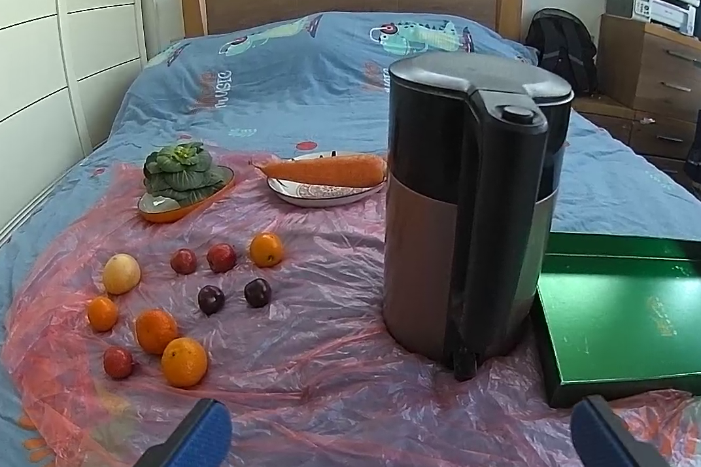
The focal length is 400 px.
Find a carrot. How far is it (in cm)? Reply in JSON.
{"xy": [346, 169], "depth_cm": 56.1}
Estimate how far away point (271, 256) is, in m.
0.44
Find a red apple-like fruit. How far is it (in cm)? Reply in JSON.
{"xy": [222, 258], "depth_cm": 43.3}
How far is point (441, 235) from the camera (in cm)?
27.7
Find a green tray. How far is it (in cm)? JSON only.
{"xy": [629, 314], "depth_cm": 38.1}
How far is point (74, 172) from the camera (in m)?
0.76
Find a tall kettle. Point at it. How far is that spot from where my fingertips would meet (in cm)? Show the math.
Where the fingertips would meet: pixel (404, 393), depth ≈ 12.9 cm
Tall kettle: pixel (477, 128), depth ≈ 18.6 cm
Forward = object depth − fingertip depth = 18.6 − 12.9 = 5.7 cm
Right of the fingertips ≈ 3.6 cm
Down from the fingertips ≈ -11.2 cm
Straight-line distance = √(forward² + right² + down²) = √(5.7² + 3.6² + (-11.2)²) = 13.1 cm
